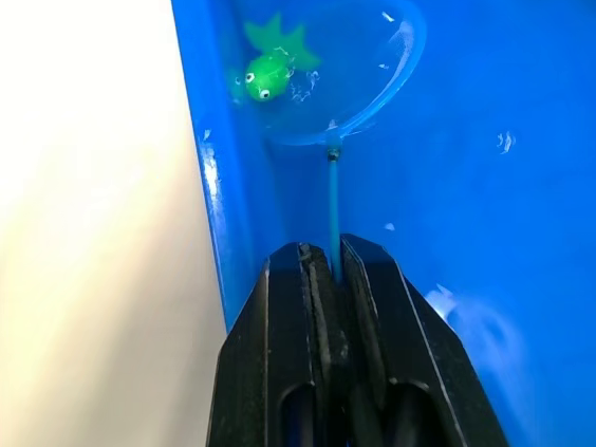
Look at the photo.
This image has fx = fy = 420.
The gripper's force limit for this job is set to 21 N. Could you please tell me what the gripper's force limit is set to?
21 N
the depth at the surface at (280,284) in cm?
Somewhere near 7 centimeters.
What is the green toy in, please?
A bright blue container
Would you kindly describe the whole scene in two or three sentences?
A black two-fingered gripper reaches in from the bottom of the view and grips a thin blue handle attached to a rounded, translucent blue scoop or net. A bright green toy with two eyes and a spiky, leaf-like shape sits at the scoop, inside a shiny blue container. To the left of the container is a pale, brightly lit surface.
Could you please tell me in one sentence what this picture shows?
A black gripper holds the thin handle of a translucent blue scoop or net over a bright blue container, with a small green toy with googly-looking eyes by the scoop.
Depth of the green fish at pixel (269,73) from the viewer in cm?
The camera is 14 centimeters from the green fish at pixel (269,73).
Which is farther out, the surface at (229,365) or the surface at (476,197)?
The surface at (476,197) sits farther back.
